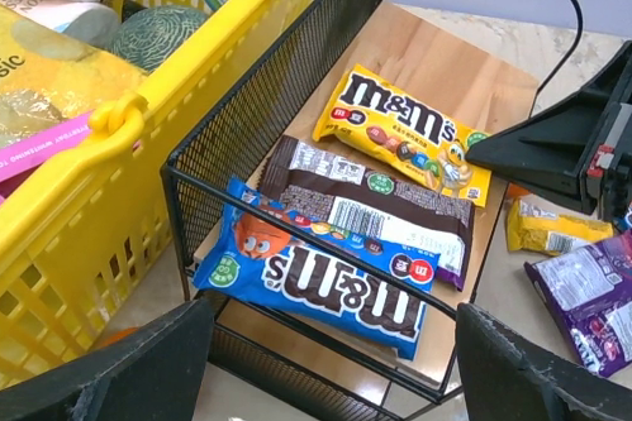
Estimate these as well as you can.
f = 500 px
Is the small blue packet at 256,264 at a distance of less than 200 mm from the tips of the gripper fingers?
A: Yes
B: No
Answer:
A: Yes
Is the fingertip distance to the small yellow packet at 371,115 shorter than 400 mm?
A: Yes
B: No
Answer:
A: Yes
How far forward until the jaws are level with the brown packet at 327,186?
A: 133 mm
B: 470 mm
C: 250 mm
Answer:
A: 133 mm
